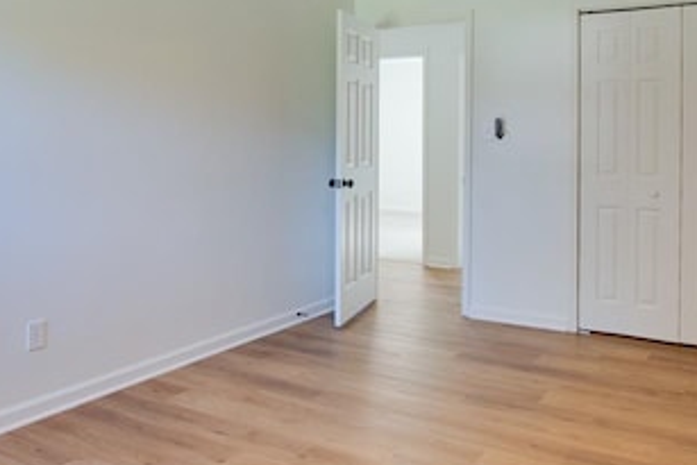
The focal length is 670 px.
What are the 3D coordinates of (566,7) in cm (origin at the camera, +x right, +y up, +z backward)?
(136, 140, -394)

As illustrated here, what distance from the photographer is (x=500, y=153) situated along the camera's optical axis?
4.31 meters

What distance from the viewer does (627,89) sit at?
384cm

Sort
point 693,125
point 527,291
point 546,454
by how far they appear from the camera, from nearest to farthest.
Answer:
point 546,454, point 693,125, point 527,291

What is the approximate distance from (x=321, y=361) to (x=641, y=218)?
6.71 feet

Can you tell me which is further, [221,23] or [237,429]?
[221,23]

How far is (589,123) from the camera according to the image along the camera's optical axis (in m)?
3.98

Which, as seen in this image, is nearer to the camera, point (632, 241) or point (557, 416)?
point (557, 416)

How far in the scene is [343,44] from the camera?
4191 mm

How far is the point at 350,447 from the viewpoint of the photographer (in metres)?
2.77

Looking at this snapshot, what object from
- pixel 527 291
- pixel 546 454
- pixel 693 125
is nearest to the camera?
pixel 546 454

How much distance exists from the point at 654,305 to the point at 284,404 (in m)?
2.26

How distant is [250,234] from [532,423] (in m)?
1.99

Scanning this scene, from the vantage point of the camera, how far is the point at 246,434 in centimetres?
292

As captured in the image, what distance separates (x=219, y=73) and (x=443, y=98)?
3.12 m

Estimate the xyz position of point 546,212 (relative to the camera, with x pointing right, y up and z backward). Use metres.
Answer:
(1.26, 0.14, -4.19)

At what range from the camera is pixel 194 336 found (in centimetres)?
385

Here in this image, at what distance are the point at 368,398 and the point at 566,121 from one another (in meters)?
2.07

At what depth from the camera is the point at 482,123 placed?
14.3 feet

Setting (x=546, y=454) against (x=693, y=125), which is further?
(x=693, y=125)

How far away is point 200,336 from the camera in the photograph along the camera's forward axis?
12.8 feet

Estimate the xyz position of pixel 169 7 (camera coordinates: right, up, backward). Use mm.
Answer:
(-928, 1179, -3437)

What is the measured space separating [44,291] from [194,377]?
877 millimetres
